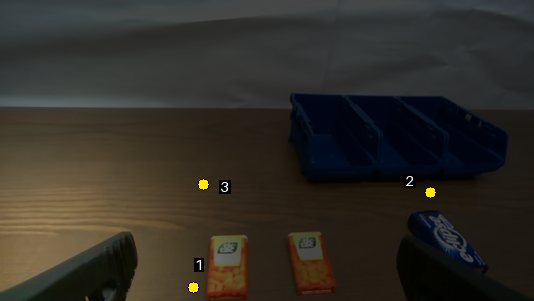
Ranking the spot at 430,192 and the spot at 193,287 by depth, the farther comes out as the spot at 430,192.
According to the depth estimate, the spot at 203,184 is 38.5 centimetres from the camera.
